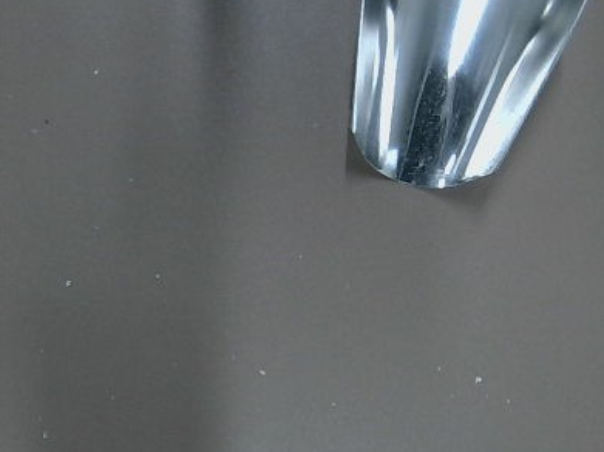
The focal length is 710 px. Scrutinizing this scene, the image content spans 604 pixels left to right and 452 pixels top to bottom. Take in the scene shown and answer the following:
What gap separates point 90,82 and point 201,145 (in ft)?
0.206

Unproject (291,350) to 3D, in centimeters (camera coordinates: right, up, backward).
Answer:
(-0.5, -6.0, -34.3)

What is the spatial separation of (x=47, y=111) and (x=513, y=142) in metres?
0.227

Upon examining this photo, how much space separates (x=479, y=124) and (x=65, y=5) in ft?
0.678

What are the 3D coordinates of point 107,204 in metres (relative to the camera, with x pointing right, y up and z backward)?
(-0.095, 0.011, -0.344)

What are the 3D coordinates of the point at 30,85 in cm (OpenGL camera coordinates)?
(-13.3, 6.9, -34.6)

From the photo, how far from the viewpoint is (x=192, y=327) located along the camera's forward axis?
13.47 inches

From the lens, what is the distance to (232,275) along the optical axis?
1.129ft

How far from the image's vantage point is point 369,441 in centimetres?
34.2

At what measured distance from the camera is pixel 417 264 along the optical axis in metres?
0.347

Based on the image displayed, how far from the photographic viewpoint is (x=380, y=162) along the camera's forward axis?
1.106 ft

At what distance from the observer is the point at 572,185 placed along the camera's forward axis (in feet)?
1.152

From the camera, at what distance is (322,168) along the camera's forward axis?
348 millimetres

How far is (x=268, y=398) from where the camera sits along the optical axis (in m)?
0.341

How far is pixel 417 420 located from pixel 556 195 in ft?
0.418

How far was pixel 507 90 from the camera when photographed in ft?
1.084

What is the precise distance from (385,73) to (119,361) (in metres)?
0.185

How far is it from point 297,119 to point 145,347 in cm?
13.3
